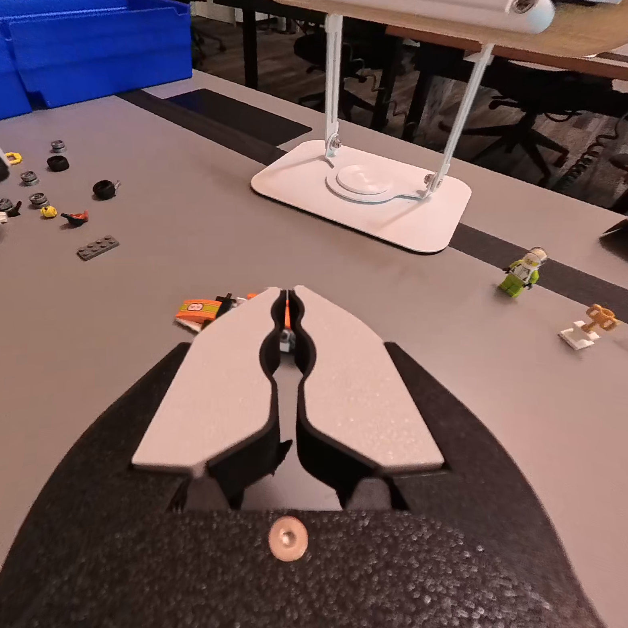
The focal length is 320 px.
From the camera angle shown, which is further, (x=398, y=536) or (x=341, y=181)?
(x=341, y=181)

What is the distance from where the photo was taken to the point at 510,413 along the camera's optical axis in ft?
0.721

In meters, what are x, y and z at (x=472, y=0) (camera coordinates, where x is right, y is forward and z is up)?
(0.100, 0.216, 0.202)

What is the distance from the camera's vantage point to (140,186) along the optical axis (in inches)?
13.69

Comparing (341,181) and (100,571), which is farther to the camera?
(341,181)

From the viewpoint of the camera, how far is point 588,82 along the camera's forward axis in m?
1.242

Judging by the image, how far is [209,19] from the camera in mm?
4379

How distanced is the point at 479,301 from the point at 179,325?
0.799 feet

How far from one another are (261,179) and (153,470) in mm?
364

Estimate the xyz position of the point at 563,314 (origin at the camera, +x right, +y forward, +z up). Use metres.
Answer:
(0.201, 0.283, 0.000)

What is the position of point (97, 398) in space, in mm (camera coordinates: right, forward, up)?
(-137, 192, -53)

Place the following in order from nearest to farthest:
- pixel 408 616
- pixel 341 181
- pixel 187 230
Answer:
pixel 408 616 < pixel 187 230 < pixel 341 181

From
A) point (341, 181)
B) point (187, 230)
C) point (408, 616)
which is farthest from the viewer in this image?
point (341, 181)

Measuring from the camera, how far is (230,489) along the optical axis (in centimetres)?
7.0

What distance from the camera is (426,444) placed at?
0.070m

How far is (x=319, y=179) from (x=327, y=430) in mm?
362

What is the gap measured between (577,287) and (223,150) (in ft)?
1.373

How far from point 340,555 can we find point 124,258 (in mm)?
296

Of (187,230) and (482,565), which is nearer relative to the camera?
(482,565)

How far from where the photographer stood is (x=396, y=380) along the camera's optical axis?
0.085 metres

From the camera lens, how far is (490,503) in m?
0.061

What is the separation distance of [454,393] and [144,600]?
0.215m

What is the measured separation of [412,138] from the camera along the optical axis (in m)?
1.838
